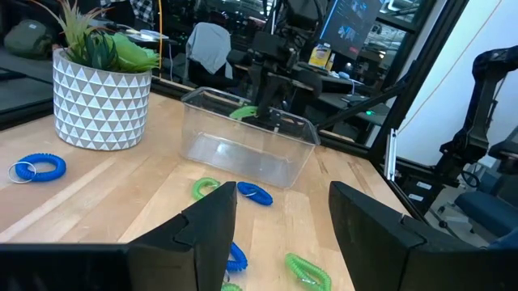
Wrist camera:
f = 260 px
Prompt: With the origin at the blue coil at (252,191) and x increasing to the left in the image, is the potted plant's x coordinate negative or positive?
A) positive
B) negative
Response: A)

Prompt: If the arm reached for the image centre instead of the white patterned pot at (101,97), which way would it need to shift to reach the white patterned pot at (101,97), left or right?
A) left
B) right
Response: A)

Prompt: If a vertical line through the gripper splits the frame and I delete the piece lacking the potted plant, is it the right or left piece that gets deleted?
A) right
B) left
Response: A)

Prompt: Relative to the white patterned pot at (101,97), is steering to the right a move toward or away from it?
A) toward
B) away from
Response: B)

Prompt: If you crop this photo a little at a time from the bottom edge, which of the blue coil or the potted plant gets cut off first?
A) the potted plant
B) the blue coil
Response: B)

